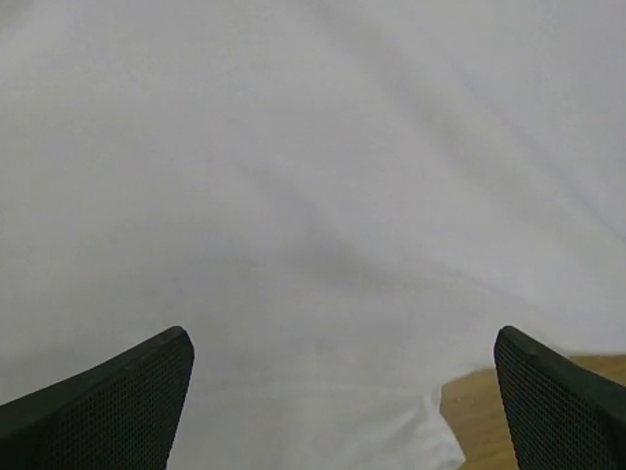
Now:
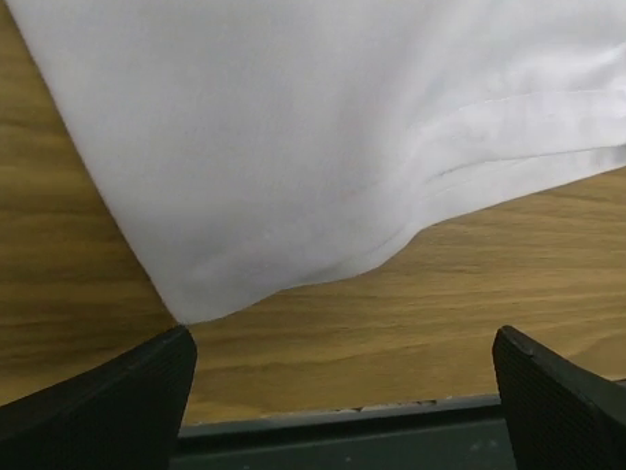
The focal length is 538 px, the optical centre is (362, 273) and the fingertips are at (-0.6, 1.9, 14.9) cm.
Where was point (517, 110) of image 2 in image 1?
out of view
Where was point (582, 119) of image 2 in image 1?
[405, 464]
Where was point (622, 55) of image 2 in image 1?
[418, 411]
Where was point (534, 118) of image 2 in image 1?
out of view
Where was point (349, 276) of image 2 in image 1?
out of view
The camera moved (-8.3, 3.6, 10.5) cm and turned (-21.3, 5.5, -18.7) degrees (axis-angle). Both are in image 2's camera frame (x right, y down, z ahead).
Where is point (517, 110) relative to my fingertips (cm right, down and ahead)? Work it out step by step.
In image 1: out of view, so can't triangulate
Depth by eye ≈ 15.6 cm
Right of the camera = (x - centre x) · depth / focal length = (517 - 362) · 15.6 / 538 = 4.5 cm
Down from the camera = (y - centre y) · depth / focal length = (110 - 273) · 15.6 / 538 = -4.7 cm
From the fingertips = (right, down, depth) - fingertips = (4.5, -4.7, 15.6) - (-0.6, 1.9, 14.9) = (5.1, -6.6, 0.7) cm
Between the fingers? no
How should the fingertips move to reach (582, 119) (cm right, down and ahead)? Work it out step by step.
In image 1: (405, 464)
Lens distortion: small
Corrected for the turn = (405, 464) rotated by (21.3, -5.5, 18.7) degrees = (324, 255)
Shift in x = 324 - 582 = -258 px
Pixels from centre = 324 - 362 = -38 px
Depth = (focal length · move right - pixels from centre · move ahead) / shift = (538 · (-8.3) - (-38) · 10.5) / (-258) = (-4465.4 - (-399)) / (-258) = -4066.4 / (-258) = 15.8 cm
Right of the camera = (x - centre x) · depth / focal length = (582 - 362) · 15.8 / 538 = 6.5 cm
Down from the camera = (y - centre y) · depth / focal length = (119 - 273) · 15.8 / 538 = -4.5 cm
From the fingertips = (right, down, depth) - fingertips = (6.5, -4.5, 15.8) - (-0.6, 1.9, 14.9) = (7.1, -6.4, 0.9) cm
Between the fingers? no
